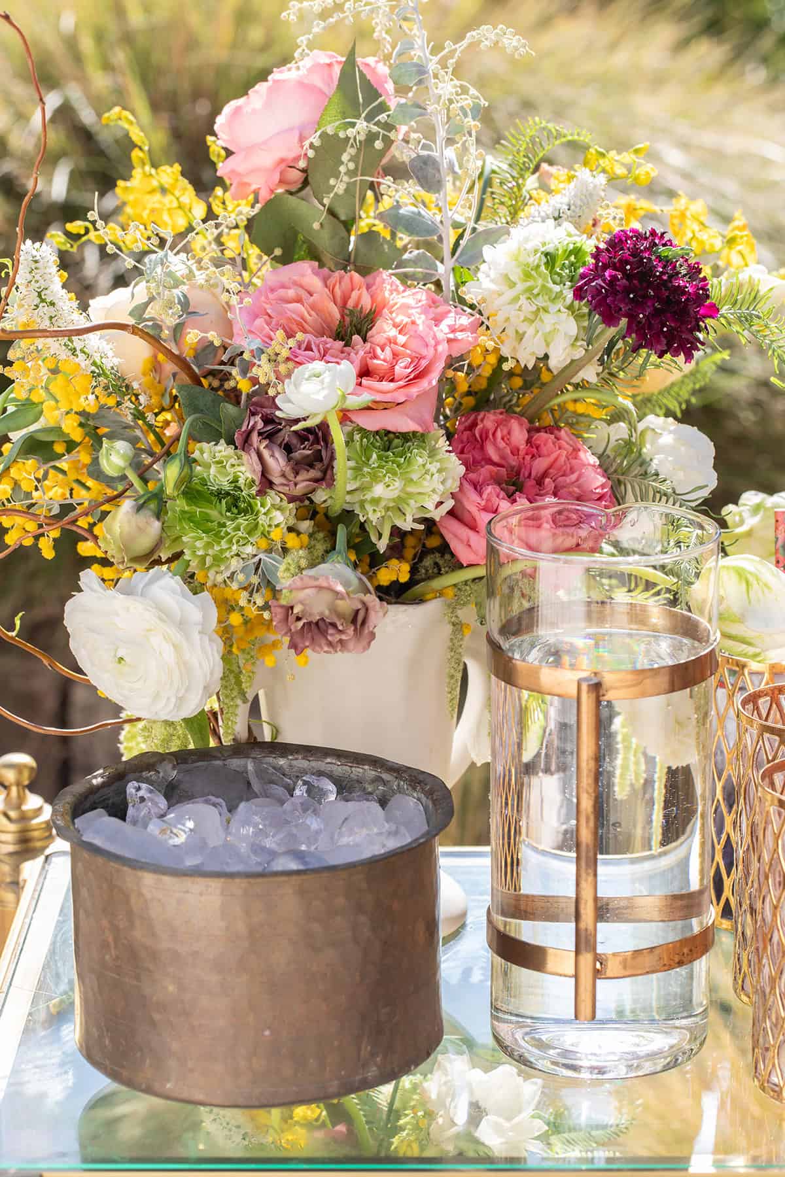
distance the copper ice bucket seen at (x=258, y=953) to the glass pitcher seen at (x=600, y=785): 6.9 inches
distance the pink peony-like bloom seen at (x=381, y=344) to the copper handle seen at (x=587, y=843): 10.1 inches
the pink peony-like bloom seen at (x=381, y=344) breadth: 3.9 inches
the copper ice bucket real width: 6.3 inches
width of the copper handle seen at (x=587, y=843): 0.4 inches
the copper handle seen at (x=587, y=843) size along longest axis: 6.1 inches
object width the glass pitcher: 4.0 inches
